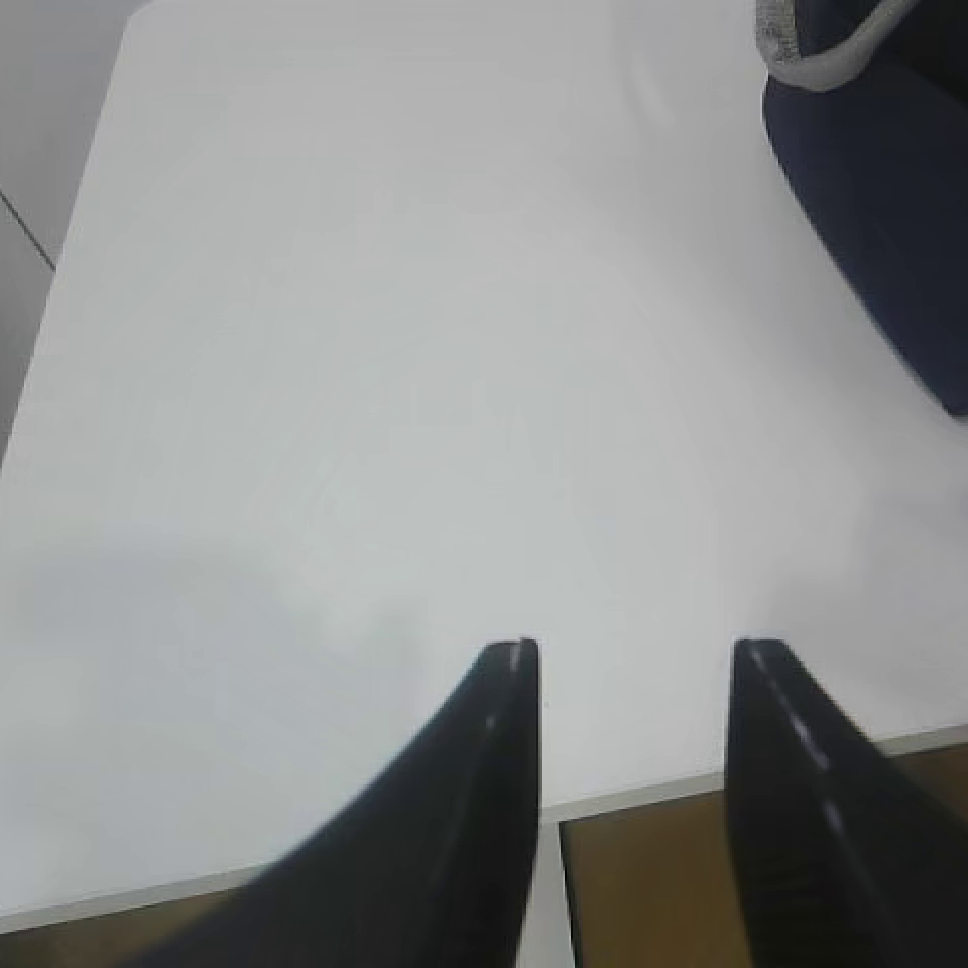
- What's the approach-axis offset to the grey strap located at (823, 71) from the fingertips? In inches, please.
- 12.5 in or so.
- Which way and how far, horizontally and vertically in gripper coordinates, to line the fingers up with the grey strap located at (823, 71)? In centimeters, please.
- Shift 7.6 cm right and 7.5 cm up.
